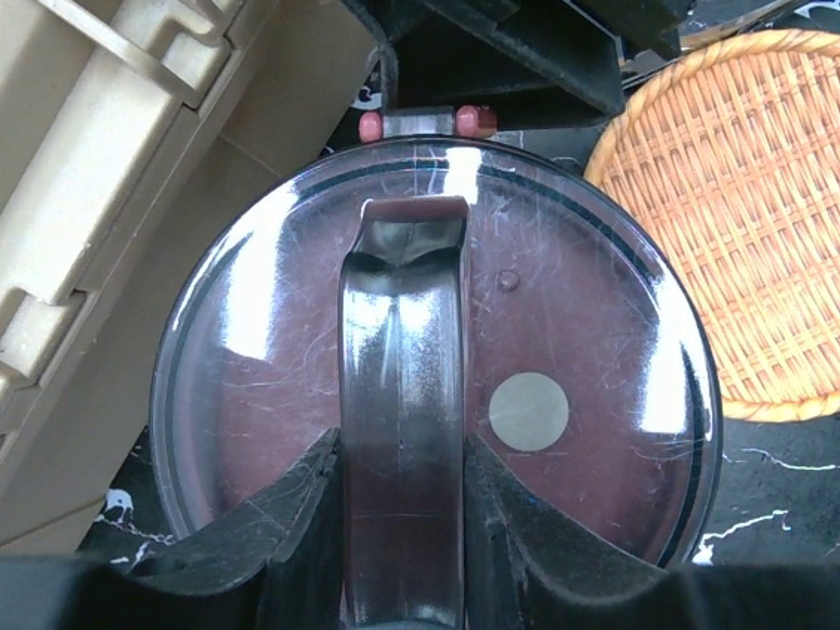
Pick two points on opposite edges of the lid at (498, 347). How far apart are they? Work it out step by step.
Real size ≈ 13.4 cm
Opposite edges: (166, 328), (710, 360)
Size in pixels = √((710 − 166)² + (360 − 328)²) = 545 px
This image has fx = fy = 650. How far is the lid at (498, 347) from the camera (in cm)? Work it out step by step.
Depth = focal length × real size ÷ size in pixels = 650 × 13.4 ÷ 545 = 16.0 cm
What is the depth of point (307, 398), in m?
0.162
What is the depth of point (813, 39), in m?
0.287
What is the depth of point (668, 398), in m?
0.156
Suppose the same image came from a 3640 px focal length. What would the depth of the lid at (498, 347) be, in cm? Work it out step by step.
Depth = focal length × real size ÷ size in pixels = 3640 × 13.4 ÷ 545 = 89.5 cm
